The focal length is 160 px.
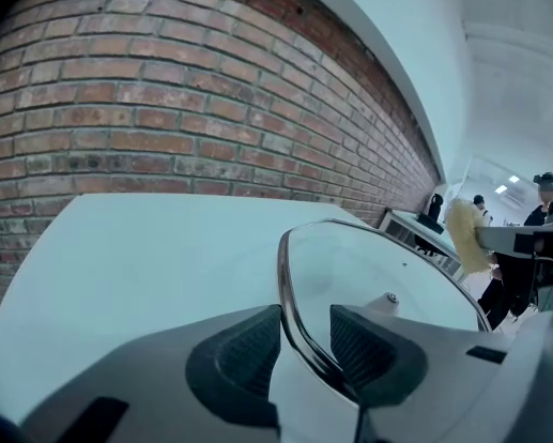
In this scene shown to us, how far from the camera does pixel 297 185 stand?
649mm

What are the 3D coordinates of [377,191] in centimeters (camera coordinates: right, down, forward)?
(68.6, -21.8, 97.3)

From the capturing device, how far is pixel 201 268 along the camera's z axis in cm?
19.9

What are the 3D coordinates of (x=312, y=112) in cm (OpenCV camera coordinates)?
(11.9, -39.3, 51.1)

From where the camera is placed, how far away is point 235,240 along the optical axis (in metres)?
0.27

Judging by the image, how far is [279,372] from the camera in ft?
0.34

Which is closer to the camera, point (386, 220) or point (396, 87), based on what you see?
point (396, 87)

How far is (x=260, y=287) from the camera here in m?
0.20

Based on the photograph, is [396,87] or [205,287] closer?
[205,287]

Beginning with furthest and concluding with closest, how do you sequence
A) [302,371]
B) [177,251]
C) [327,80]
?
[327,80] > [177,251] > [302,371]

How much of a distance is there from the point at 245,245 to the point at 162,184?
0.35 metres

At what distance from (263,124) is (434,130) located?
48.85 inches

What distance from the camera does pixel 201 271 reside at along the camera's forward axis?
194 mm

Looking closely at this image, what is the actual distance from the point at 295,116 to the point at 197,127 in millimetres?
312

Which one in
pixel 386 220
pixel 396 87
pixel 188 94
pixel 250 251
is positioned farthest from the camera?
pixel 386 220

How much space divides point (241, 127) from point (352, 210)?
0.78 metres

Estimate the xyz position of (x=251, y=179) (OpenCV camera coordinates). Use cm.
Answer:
(-8.5, -14.3, 54.6)

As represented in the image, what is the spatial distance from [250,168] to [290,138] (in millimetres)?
173

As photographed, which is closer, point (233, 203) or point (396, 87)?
point (233, 203)

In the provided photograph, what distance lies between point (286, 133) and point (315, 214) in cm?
29.5

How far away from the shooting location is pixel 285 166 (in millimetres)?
578

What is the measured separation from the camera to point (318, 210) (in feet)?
1.74

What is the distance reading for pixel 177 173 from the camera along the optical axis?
1.405ft
